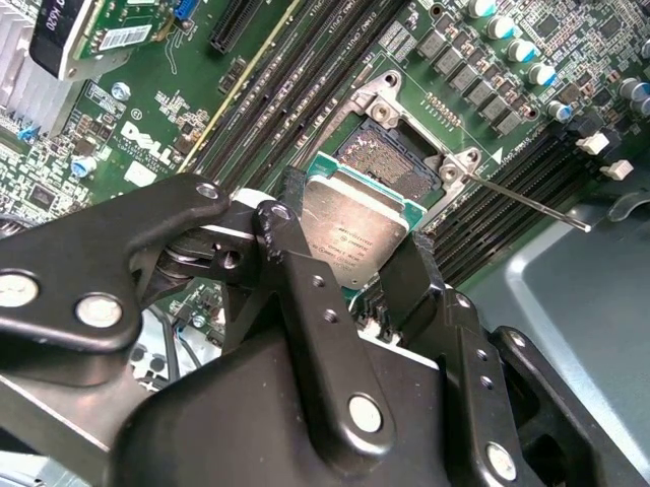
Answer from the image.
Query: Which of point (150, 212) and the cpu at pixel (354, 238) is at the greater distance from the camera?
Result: cpu at pixel (354, 238)
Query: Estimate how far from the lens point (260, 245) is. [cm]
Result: 10.5
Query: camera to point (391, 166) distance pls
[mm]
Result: 199
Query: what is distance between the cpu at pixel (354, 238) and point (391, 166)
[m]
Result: 0.067
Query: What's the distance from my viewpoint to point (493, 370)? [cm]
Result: 9.1
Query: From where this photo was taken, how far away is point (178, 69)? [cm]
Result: 17.9
